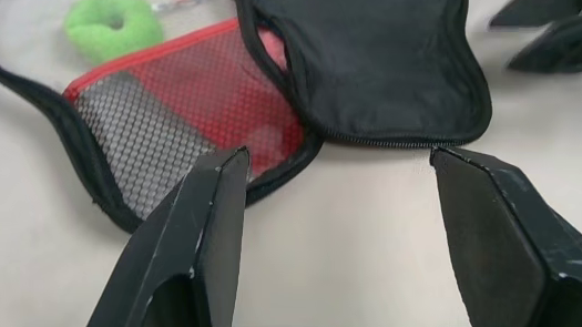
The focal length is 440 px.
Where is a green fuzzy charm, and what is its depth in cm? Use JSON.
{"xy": [110, 26], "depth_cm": 27.7}
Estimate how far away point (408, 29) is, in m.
0.290
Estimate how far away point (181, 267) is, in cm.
6.1
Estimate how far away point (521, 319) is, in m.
0.065
